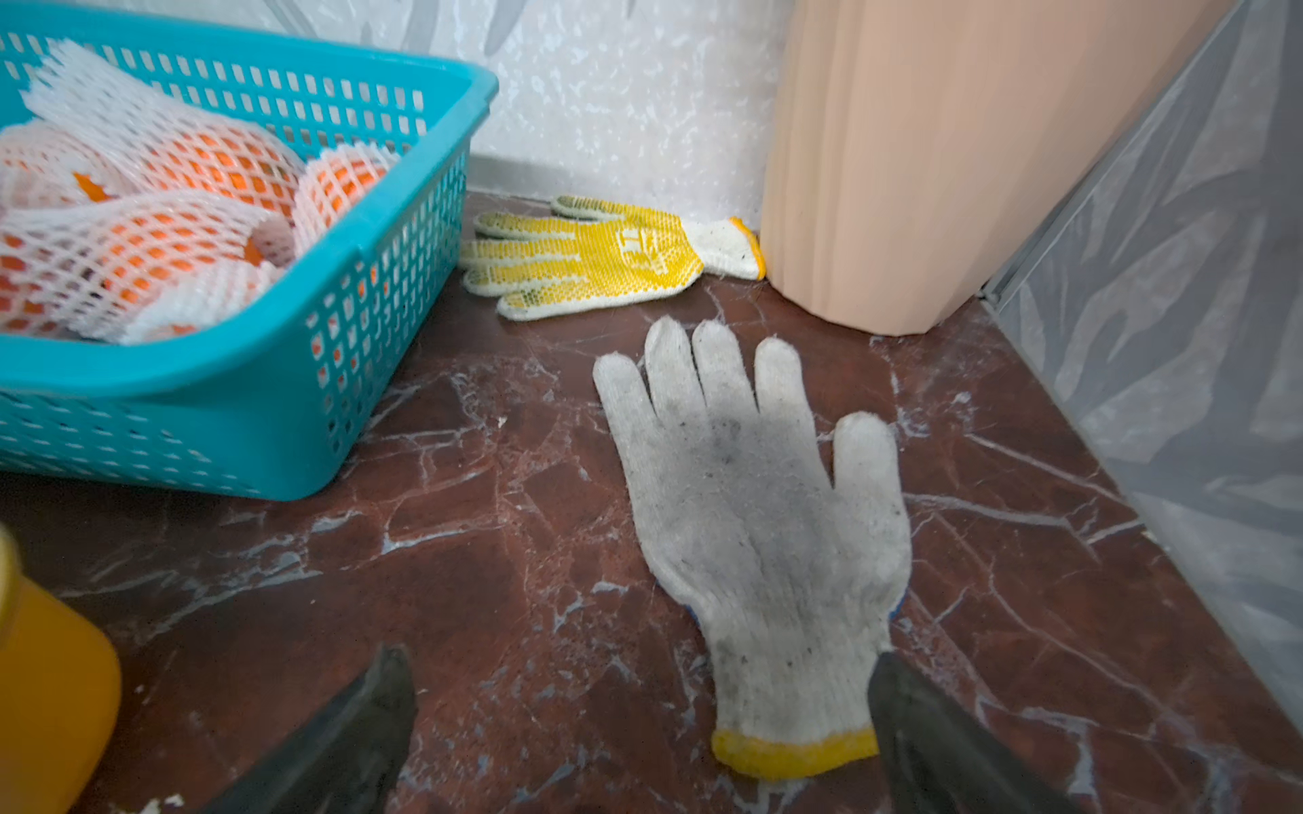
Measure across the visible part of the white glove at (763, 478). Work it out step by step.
True size ≈ 22.0 cm
Opposite edges: (719, 321), (843, 763)
Apparent size = sqrt((843 - 719)^2 + (763 - 321)^2) = 459 px
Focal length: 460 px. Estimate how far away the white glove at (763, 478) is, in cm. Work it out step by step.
Depth = focal length * true size / apparent size = 460 * 22.0 / 459 = 22.0 cm
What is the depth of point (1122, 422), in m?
0.331
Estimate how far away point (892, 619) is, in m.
0.192
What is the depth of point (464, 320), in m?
0.284
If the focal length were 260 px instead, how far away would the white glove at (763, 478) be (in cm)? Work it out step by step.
Depth = focal length * true size / apparent size = 260 * 22.0 / 459 = 12.5 cm
